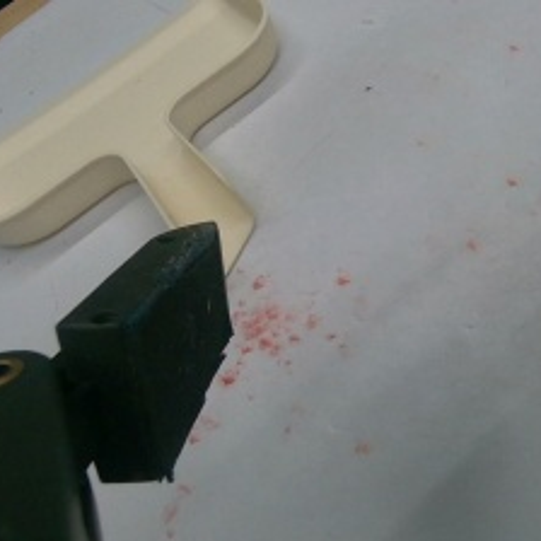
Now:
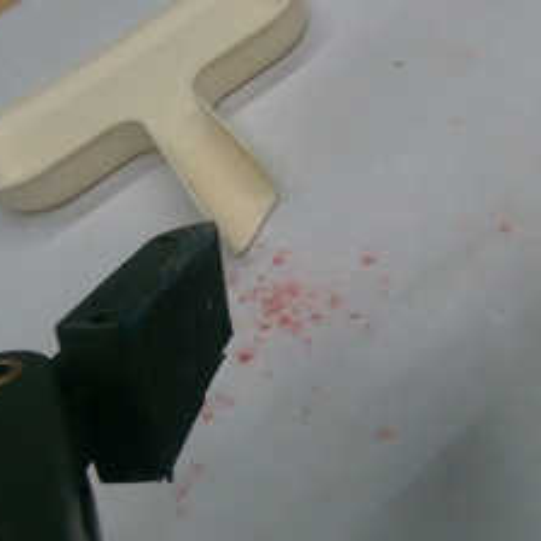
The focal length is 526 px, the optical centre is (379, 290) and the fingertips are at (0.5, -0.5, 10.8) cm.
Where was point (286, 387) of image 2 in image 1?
[267, 408]
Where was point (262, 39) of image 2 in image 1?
[236, 69]
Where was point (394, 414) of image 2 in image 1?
[372, 430]
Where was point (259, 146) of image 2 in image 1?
[235, 174]
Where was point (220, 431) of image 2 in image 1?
[206, 453]
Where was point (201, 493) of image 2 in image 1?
[189, 514]
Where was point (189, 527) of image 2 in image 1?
out of view
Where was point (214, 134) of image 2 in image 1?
[191, 164]
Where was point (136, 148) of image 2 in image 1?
[116, 181]
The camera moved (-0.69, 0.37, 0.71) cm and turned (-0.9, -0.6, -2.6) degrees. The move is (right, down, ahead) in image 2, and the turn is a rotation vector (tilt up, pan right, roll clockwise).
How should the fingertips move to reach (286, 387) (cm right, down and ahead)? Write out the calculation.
Same point in image 1: (267, 408)
Lens distortion: small
With the camera's turn undone = (267, 408) rotated by (0.9, 0.6, 2.6) degrees = (268, 394)
Parallax in x = 268 - 286 = -18 px
Pixels from centre = 268 - 379 = -111 px
Depth = (focal length * move right - pixels from centre * move ahead) / parallax = (526 * (-0.69) - (-111) * 0.71) / (-18) = (-362.94 - (-78.81)) / (-18) = -284.13 / (-18) = 15.8 cm
Right of the camera = (x - centre x) * depth / focal length = (286 - 379) * 15.8 / 526 = -2.8 cm
Down from the camera = (y - centre y) * depth / focal length = (387 - 290) * 15.8 / 526 = 2.9 cm
From the fingertips = (right, down, depth) - fingertips = (-2.8, 2.9, 15.8) - (0.5, -0.5, 10.8) = (-3.3, 3.4, 5.0) cm
Would closing now pinch that exact spot? no
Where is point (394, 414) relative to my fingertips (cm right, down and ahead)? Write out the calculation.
Same point in image 1: (372, 430)
Lens distortion: small
With the camera's turn undone = (372, 430) rotated by (0.9, 0.6, 2.6) degrees = (371, 421)
Parallax in x = 371 - 394 = -23 px
Pixels from centre = 371 - 379 = -8 px
Depth = (focal length * move right - pixels from centre * move ahead) / parallax = (526 * (-0.69) - (-8) * 0.71) / (-23) = (-362.94 - (-5.68)) / (-23) = -357.26 / (-23) = 15.5 cm
Right of the camera = (x - centre x) * depth / focal length = (394 - 379) * 15.5 / 526 = 0.4 cm
Down from the camera = (y - centre y) * depth / focal length = (414 - 290) * 15.5 / 526 = 3.7 cm
From the fingertips = (right, down, depth) - fingertips = (0.4, 3.7, 15.5) - (0.5, -0.5, 10.8) = (-0.1, 4.2, 4.7) cm
Would closing now pinch that exact spot? no
